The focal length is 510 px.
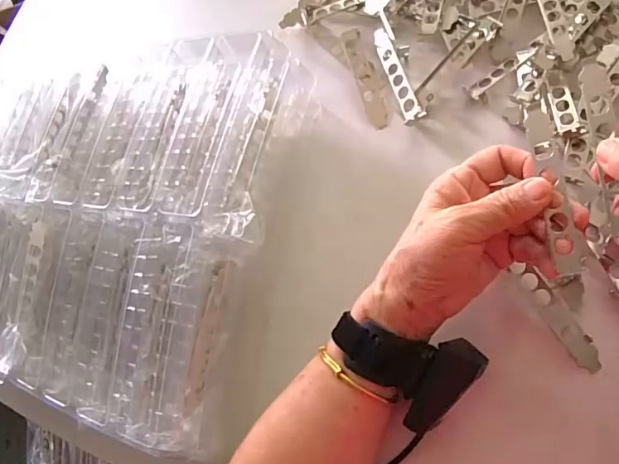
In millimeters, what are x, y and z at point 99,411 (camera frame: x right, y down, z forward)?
(-191, 145, 394)

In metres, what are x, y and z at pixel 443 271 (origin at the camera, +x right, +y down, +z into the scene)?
(0.083, 0.025, 0.308)

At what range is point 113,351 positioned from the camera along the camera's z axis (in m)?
0.40

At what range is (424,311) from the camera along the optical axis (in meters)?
0.32

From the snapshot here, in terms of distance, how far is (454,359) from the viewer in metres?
0.32

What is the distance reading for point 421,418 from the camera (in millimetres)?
333

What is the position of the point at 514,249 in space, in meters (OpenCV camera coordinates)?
(0.141, 0.012, 0.330)

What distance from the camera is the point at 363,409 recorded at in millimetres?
327

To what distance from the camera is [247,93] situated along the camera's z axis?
428mm

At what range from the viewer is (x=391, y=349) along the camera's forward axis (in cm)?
31.9

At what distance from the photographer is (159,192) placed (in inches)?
16.85

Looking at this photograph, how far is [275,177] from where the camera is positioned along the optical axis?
1.514 feet
